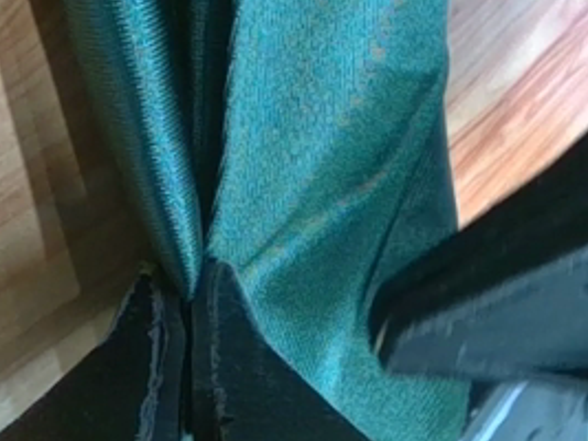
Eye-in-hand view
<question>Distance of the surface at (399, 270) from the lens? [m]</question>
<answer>0.180 m</answer>
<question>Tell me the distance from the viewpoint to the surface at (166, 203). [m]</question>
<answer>0.130 m</answer>
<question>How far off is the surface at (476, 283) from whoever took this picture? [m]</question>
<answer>0.158 m</answer>
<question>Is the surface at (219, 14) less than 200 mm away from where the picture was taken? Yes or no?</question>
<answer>Yes</answer>
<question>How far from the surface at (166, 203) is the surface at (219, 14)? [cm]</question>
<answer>2.7 cm</answer>
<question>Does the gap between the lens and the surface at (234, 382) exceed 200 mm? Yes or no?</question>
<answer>No</answer>
